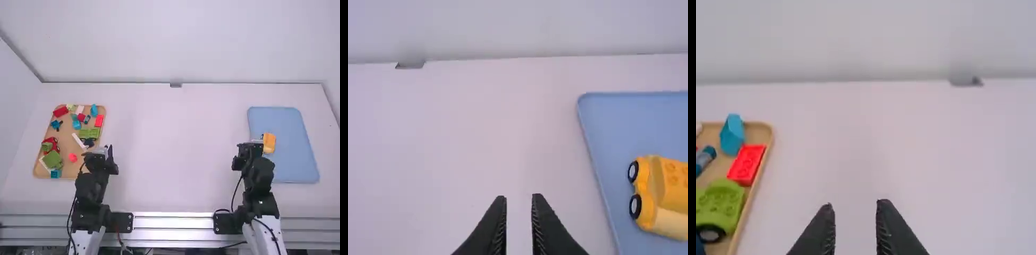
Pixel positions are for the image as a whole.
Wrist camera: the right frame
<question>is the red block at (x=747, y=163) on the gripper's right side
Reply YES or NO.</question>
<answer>NO</answer>
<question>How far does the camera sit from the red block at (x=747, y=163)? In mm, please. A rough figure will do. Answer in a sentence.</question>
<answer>The red block at (x=747, y=163) has a depth from the camera of 345 mm.</answer>
